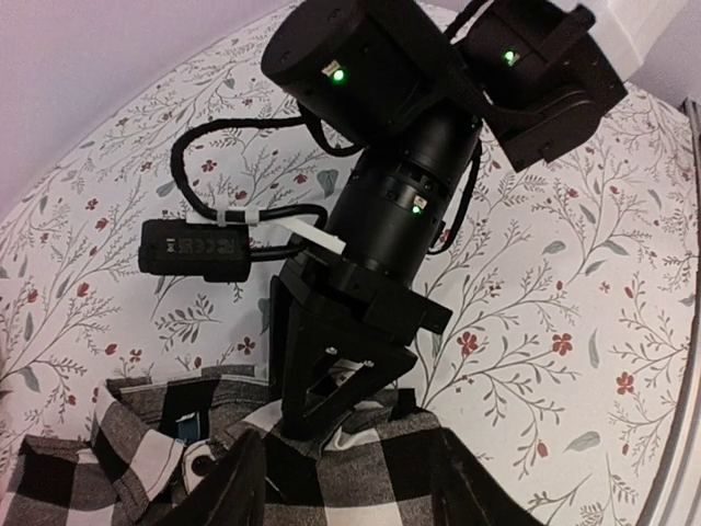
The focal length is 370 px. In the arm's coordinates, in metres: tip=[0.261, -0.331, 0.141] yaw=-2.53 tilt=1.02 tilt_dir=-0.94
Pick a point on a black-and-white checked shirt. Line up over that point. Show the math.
Black-and-white checked shirt: at (362, 473)
Where the gripper would land: (355, 459)
Gap right in the image ≈ 0.004 m
Gap up in the image ≈ -0.009 m
Image right, in the arm's axes = (cos(yaw), sin(yaw)) = (cos(-2.53), sin(-2.53)) = (-0.819, -0.574)
Image up, in the arm's axes = (-sin(yaw), cos(yaw)) = (0.574, -0.819)
Move = gap right × image right + gap up × image up = 0.004 × (-0.819, -0.574) + (-0.009) × (0.574, -0.819) = (-0.008, 0.005) m
Goal = tip + move = (0.261, -0.331) + (-0.008, 0.005) = (0.253, -0.326) m
Length of the move = √((-0.008)² + 0.005²) = 0.009 m
Lined up before moving (within 0.02 m)? 0.009 < 0.02, so yes
